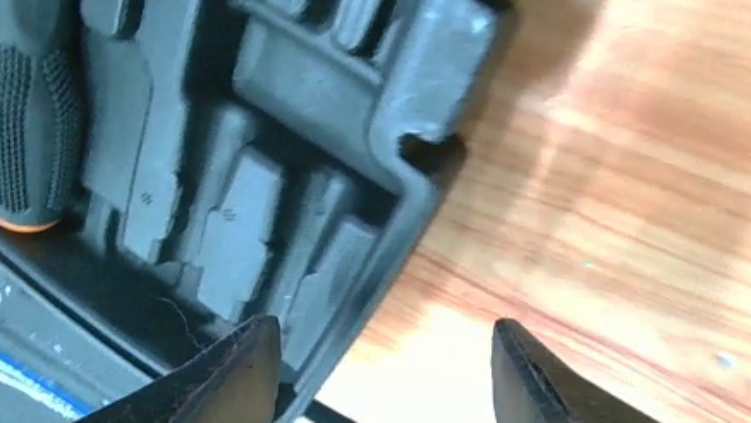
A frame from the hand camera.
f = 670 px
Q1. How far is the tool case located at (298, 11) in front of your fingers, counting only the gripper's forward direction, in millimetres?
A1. 44 mm

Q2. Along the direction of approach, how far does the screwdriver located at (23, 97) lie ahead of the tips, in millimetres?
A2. 62 mm

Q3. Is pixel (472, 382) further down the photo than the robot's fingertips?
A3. Yes

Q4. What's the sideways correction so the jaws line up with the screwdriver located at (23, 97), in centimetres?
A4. Left by 9.6 cm

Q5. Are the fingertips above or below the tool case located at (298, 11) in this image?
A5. Below

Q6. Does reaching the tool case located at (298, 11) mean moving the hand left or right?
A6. Left

